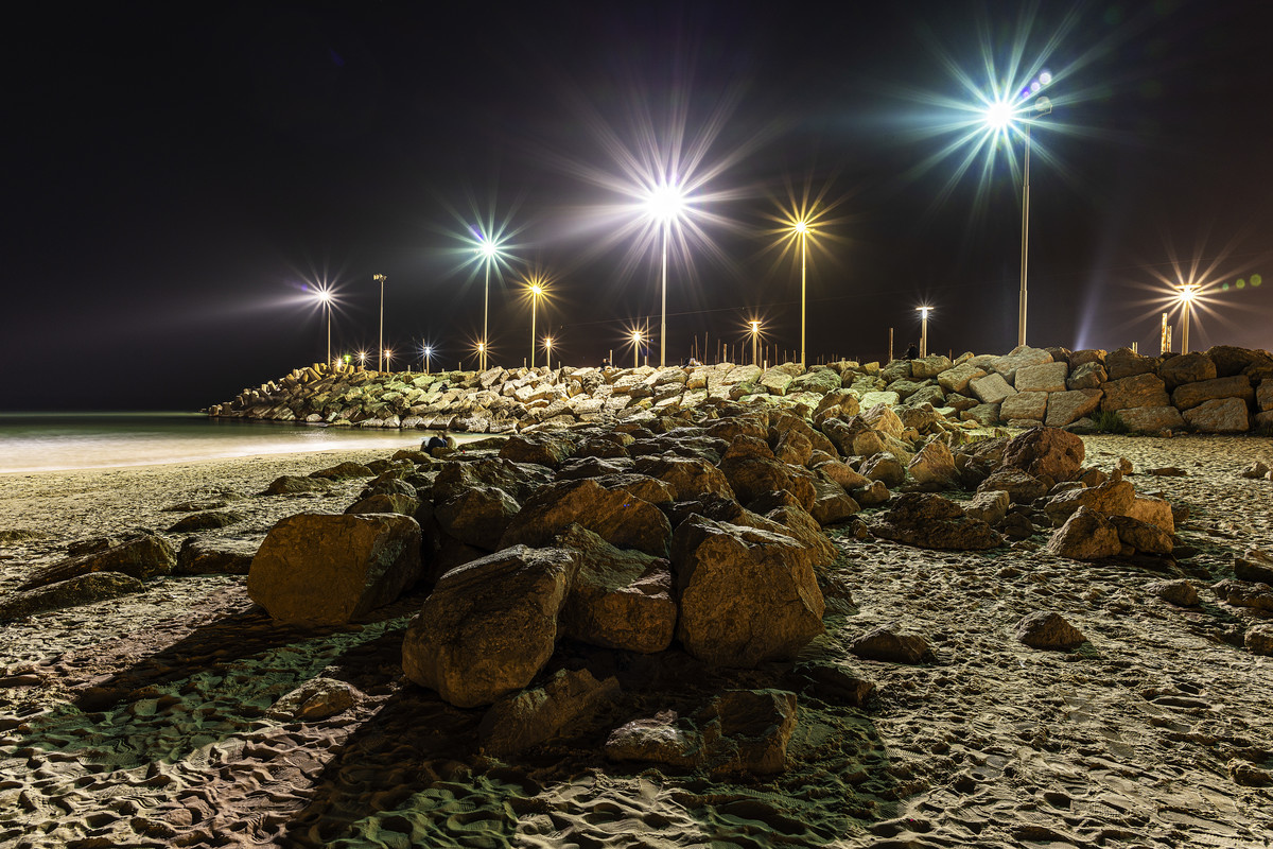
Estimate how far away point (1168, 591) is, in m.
4.336
